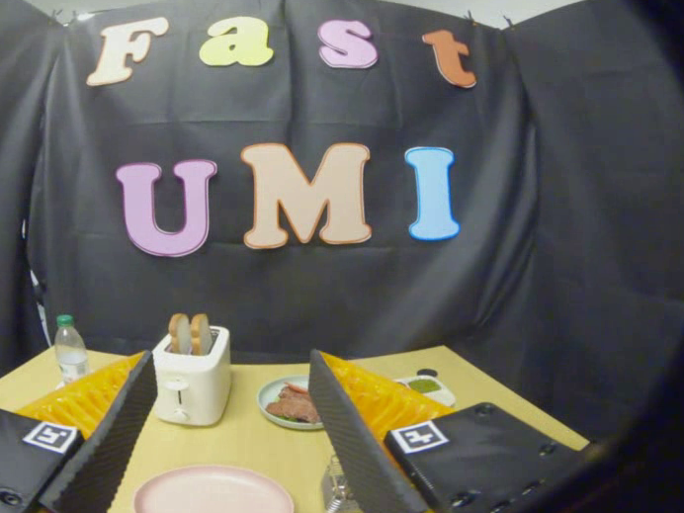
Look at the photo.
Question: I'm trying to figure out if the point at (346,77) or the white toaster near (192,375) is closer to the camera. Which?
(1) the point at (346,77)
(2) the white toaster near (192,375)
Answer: (2) the white toaster near (192,375)

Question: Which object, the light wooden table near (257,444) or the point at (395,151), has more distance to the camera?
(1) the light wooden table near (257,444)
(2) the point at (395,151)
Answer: (2) the point at (395,151)

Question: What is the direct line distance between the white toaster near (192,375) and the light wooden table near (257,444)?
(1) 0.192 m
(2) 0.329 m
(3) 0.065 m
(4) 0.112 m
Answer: (1) 0.192 m

